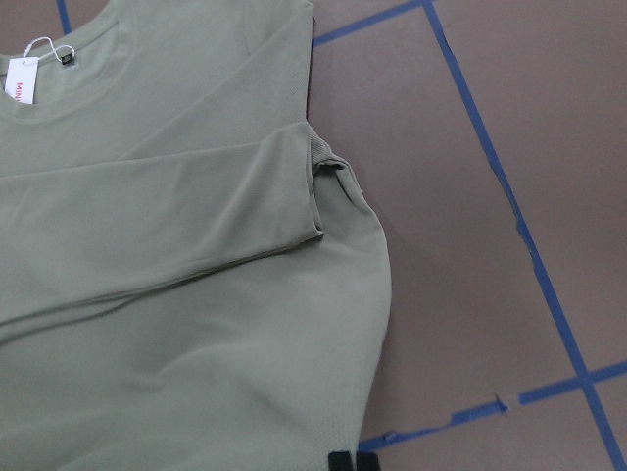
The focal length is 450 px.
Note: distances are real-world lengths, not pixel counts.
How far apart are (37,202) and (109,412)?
0.241 metres

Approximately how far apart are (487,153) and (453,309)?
155 mm

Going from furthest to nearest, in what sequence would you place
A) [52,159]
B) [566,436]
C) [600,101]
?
[52,159]
[600,101]
[566,436]

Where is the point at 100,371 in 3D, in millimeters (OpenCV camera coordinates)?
(-215, 137, 453)

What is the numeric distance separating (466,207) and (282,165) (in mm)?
188

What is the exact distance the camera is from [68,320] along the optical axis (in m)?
0.468

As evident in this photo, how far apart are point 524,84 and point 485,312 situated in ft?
0.745

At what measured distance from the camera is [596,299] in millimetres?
402

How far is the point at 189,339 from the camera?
446mm

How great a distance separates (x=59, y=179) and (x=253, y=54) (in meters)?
0.255

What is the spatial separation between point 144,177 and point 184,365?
7.95 inches

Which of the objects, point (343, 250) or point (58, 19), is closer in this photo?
point (343, 250)

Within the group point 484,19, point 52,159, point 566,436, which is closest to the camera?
point 566,436

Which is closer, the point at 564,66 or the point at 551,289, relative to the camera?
the point at 551,289

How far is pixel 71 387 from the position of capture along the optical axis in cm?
45.5

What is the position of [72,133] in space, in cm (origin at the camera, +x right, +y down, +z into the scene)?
(-27.3, -11.3, 51.0)

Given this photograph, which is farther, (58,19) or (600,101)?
(58,19)

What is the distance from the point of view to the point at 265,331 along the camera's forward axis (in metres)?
0.429

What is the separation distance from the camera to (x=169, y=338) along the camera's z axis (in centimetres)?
44.9

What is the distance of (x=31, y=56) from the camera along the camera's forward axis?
0.539m

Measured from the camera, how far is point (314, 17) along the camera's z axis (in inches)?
19.45

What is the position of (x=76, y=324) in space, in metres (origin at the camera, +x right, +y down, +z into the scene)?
(-0.245, 0.093, 0.466)

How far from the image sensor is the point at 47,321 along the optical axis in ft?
1.549
